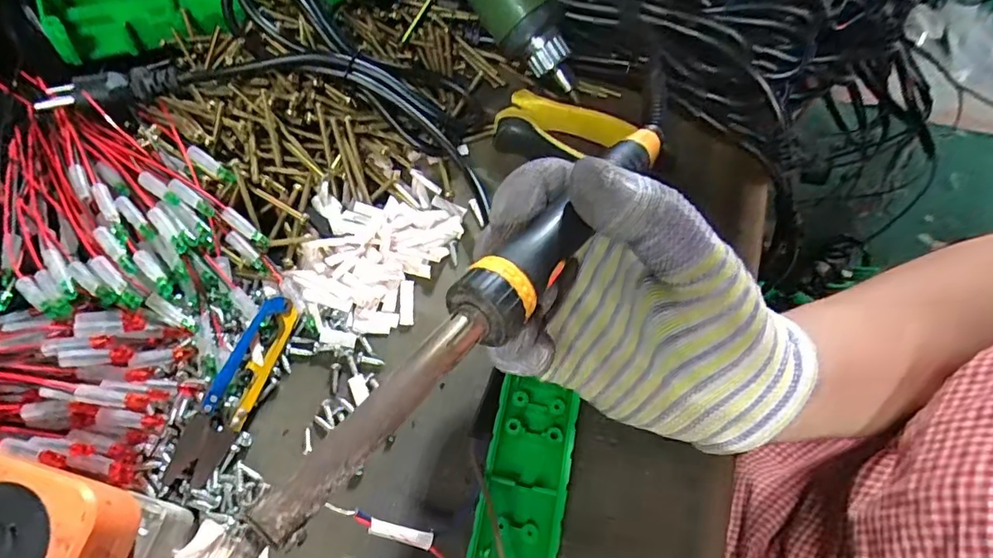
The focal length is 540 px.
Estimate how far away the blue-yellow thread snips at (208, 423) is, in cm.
25.3
